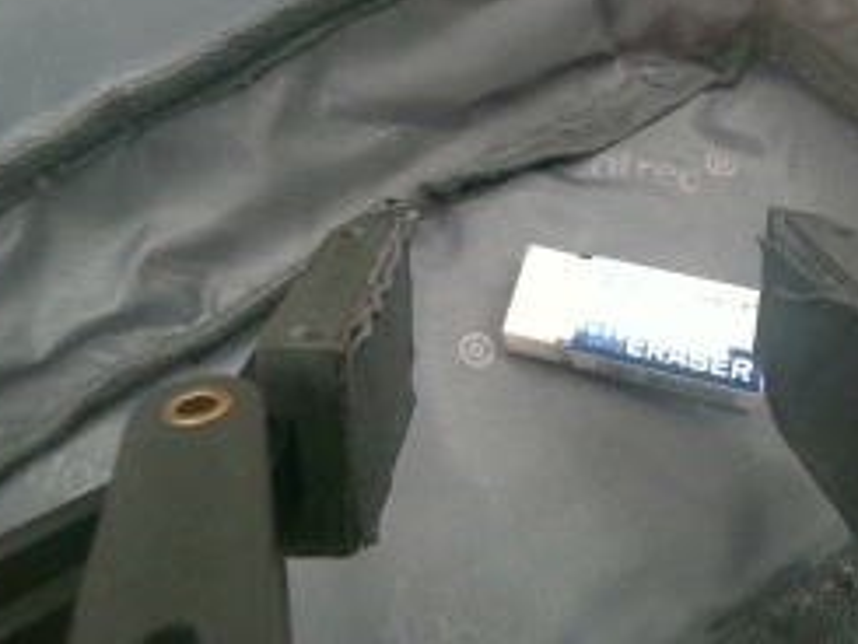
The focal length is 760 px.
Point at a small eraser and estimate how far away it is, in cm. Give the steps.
Pixel: (642, 323)
Edges: (629, 380), (654, 271)
Apparent size = sqrt((654 - 629)^2 + (380 - 271)^2) = 112 px
True size ≈ 1.9 cm
Depth = focal length * true size / apparent size = 760 * 1.9 / 112 = 12.9 cm
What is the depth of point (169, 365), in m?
0.14
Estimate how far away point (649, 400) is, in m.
0.13
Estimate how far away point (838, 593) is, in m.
0.11
